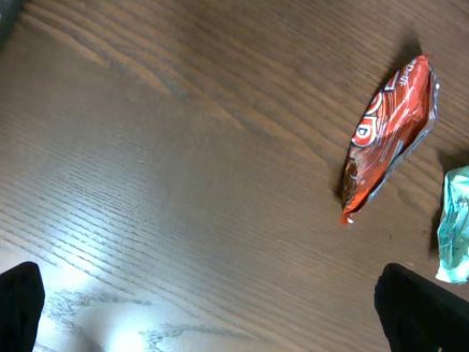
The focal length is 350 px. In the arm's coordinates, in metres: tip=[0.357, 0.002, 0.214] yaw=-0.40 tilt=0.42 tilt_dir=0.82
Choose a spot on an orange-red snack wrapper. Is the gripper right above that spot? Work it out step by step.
Orange-red snack wrapper: pixel (400, 116)
Spot straight below the gripper: (170, 180)
Gap right in the image: about 0.206 m
Gap up in the image: about 0.061 m
Image right, in the arm's axes = (cos(yaw), sin(yaw)) = (cos(-0.40), sin(-0.40)) = (0.921, -0.389)
Image up, in the arm's axes = (-sin(yaw), cos(yaw)) = (0.389, 0.921)
Move = gap right * image right + gap up * image up = 0.206 * (0.921, -0.389) + 0.061 * (0.389, 0.921) = (0.213, -0.024) m
Target = tip + move = (0.357, 0.002) + (0.213, -0.024) = (0.570, -0.022) m
Length of the move = sqrt(0.213^2 + (-0.024)^2) = 0.214 m
Lined up (within 0.02 m)? 0.214 >= 0.02, so no
